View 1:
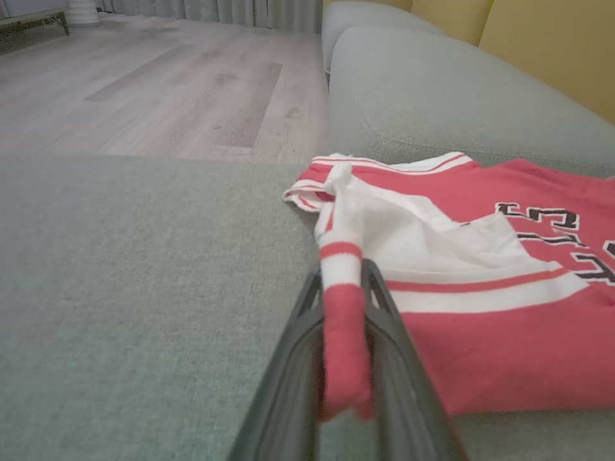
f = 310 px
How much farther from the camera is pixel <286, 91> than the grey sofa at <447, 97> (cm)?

around 108.1cm

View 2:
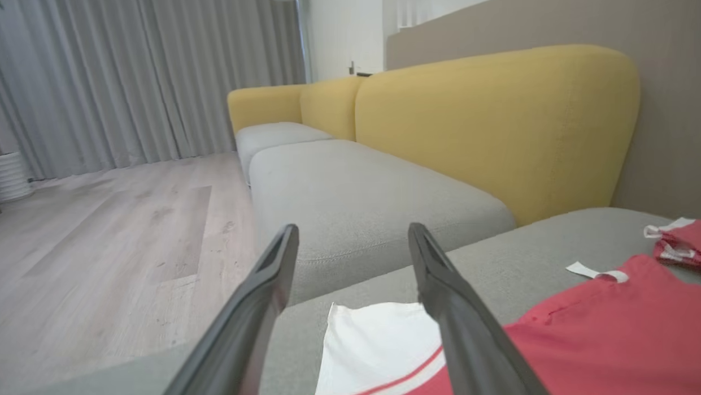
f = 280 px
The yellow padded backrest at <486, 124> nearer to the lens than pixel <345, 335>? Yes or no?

no

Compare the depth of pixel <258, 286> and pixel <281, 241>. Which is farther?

pixel <281, 241>

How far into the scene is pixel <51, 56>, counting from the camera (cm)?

around 242.1cm

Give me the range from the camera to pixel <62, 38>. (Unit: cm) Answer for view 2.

around 241.1cm

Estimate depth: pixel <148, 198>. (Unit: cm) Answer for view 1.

around 22.6cm

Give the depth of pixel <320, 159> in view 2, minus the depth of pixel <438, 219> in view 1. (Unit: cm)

84.5cm

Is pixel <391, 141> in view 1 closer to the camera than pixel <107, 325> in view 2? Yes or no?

yes

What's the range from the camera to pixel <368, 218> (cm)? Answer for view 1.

around 13.6cm

